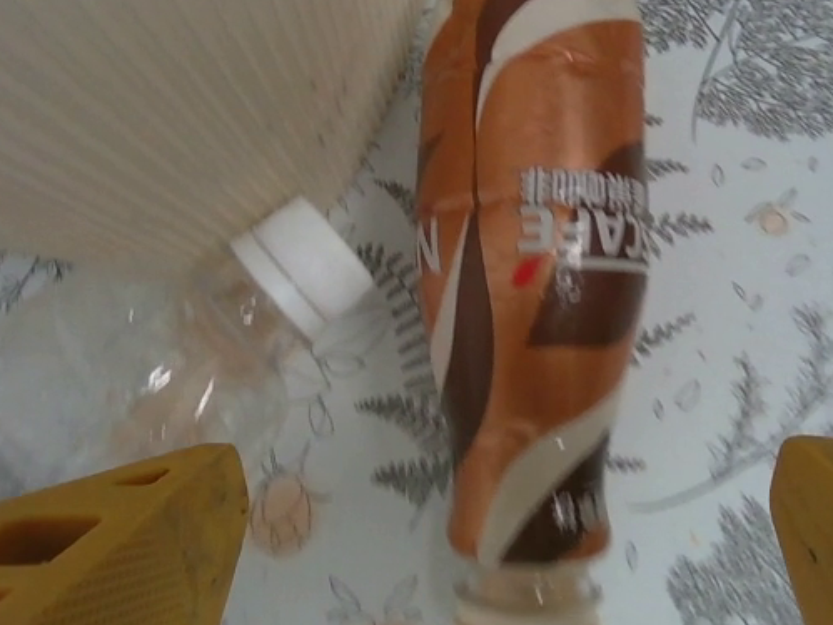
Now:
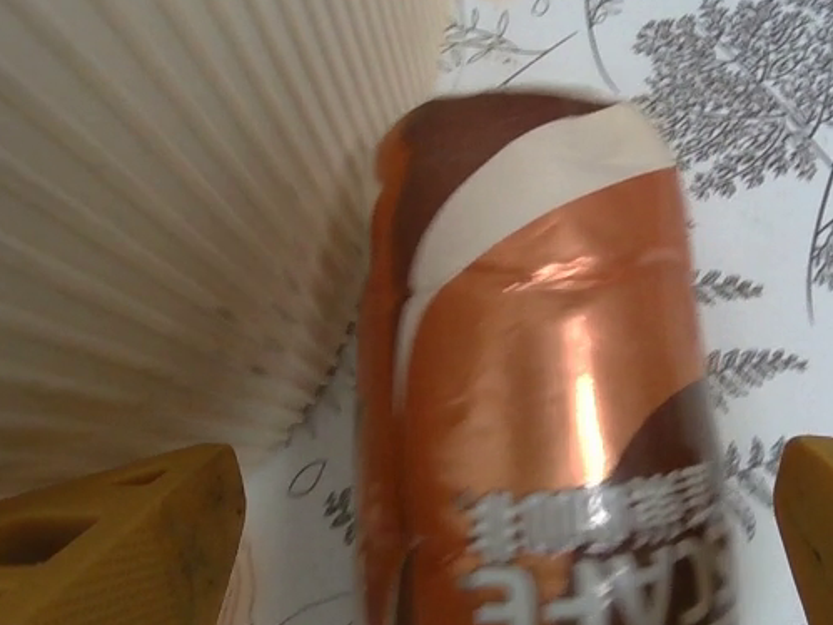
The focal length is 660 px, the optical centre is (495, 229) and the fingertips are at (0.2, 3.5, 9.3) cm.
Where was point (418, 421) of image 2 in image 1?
[492, 130]
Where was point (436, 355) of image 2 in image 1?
[505, 95]
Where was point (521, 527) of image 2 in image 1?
[548, 185]
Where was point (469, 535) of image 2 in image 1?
[520, 186]
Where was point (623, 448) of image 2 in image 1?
[603, 158]
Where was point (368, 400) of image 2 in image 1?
[454, 128]
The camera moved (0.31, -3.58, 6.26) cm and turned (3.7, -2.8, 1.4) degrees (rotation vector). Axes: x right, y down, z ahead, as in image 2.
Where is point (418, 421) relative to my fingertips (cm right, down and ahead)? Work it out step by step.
Match in image 1: (492, 130)
Lens distortion: small
Without the rotation = (492, 130) rotated by (-3.7, 2.8, -1.4) degrees = (522, 173)
Parallax in y = 173 - 421 = -248 px
Pixels from centre = 173 - 229 = -56 px
Depth = (focal length * move down - pixels from centre * move ahead) / parallax = (660 * (-3.58) - (-56) * 6.26) / (-248) = (-2362.8 - (-350.56)) / (-248) = -2012.24 / (-248) = 8.1 cm
Right of the camera = (x - centre x) * depth / focal length = (418 - 495) * 8.1 / 660 = -0.9 cm
Down from the camera = (y - centre y) * depth / focal length = (421 - 229) * 8.1 / 660 = 2.4 cm
Offset = (right, down, depth) - fingertips = (-0.9, 2.4, 8.1) - (0.2, 3.5, 9.3) = (-1.1, -1.1, -1.2) cm
Between the fingers? maybe
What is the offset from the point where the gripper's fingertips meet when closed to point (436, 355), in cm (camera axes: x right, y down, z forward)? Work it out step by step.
Match in image 1: (505, 95)
Lens distortion: small
Without the rotation = (505, 95) rotated by (-3.7, 2.8, -1.4) degrees = (534, 138)
Parallax in y = 138 - 355 = -217 px
Pixels from centre = 138 - 229 = -91 px
Depth = (focal length * move down - pixels from centre * move ahead) / parallax = (660 * (-3.58) - (-91) * 6.26) / (-217) = (-2362.8 - (-569.66)) / (-217) = -1793.14 / (-217) = 8.3 cm
Right of the camera = (x - centre x) * depth / focal length = (436 - 495) * 8.3 / 660 = -0.7 cm
Down from the camera = (y - centre y) * depth / focal length = (355 - 229) * 8.3 / 660 = 1.6 cm
Offset = (right, down, depth) - fingertips = (-0.7, 1.6, 8.3) - (0.2, 3.5, 9.3) = (-0.9, -1.9, -1.0) cm
Between the fingers? no
